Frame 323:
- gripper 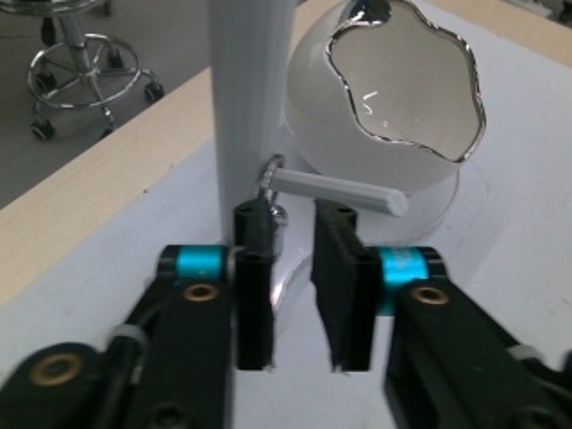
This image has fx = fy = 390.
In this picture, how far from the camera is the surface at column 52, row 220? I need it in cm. 27.7
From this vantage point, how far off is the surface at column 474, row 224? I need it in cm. 30.4
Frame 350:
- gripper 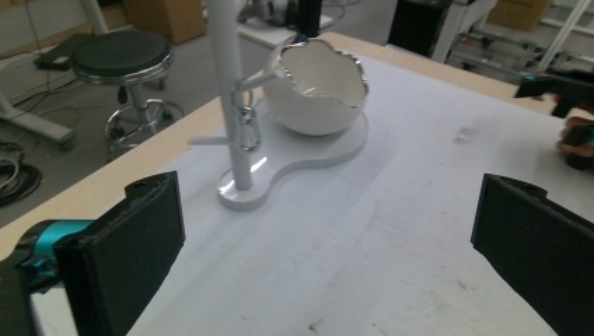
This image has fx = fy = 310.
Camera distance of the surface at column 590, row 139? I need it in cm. 31.3
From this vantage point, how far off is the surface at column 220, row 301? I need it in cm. 25.9
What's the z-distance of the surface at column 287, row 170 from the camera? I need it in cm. 36.5
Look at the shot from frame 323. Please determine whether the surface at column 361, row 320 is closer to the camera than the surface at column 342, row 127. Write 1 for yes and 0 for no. 1
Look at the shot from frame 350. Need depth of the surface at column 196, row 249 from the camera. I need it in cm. 29.3
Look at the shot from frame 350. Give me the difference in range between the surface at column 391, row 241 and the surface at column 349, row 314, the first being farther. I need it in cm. 5.2
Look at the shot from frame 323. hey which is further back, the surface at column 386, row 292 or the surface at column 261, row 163 surface at column 261, row 163
